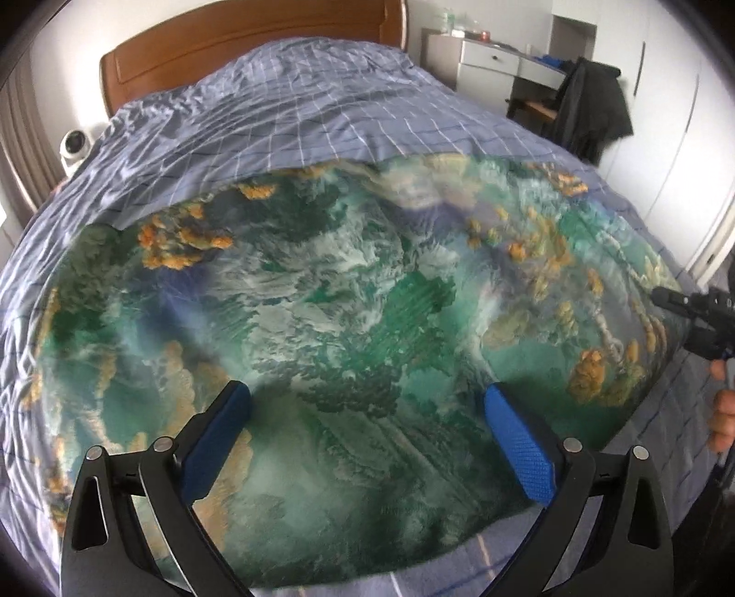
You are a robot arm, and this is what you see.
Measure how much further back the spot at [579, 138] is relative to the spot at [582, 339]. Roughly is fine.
Roughly 1036 mm farther from the camera.
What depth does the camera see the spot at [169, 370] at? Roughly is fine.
Looks like 103 mm.
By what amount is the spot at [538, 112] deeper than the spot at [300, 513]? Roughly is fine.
The spot at [538, 112] sits 1249 mm further back.
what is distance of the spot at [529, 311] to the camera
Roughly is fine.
117 mm from the camera.
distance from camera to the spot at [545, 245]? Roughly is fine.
About 152 mm.
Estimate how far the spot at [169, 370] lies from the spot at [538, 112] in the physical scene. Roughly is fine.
Estimated: 2210 mm.
